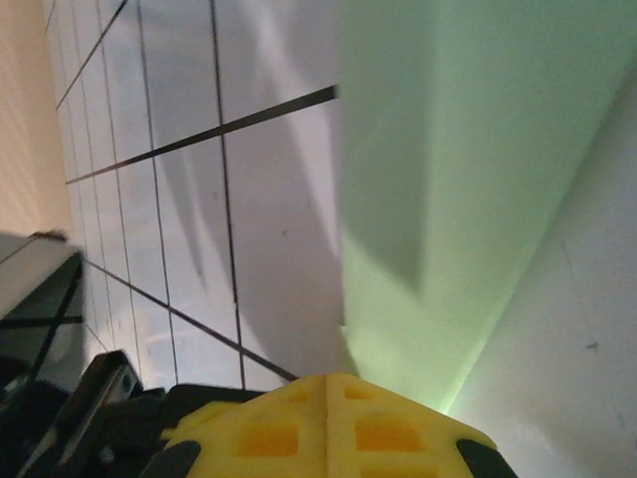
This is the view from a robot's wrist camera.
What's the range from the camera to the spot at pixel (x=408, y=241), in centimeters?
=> 10.6
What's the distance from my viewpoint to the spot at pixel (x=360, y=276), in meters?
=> 0.122
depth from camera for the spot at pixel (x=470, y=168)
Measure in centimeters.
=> 9.0
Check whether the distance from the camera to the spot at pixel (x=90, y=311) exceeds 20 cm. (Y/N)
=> Y.
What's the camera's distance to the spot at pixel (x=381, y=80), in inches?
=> 4.2
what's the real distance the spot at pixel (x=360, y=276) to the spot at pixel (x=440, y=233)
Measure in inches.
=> 1.2
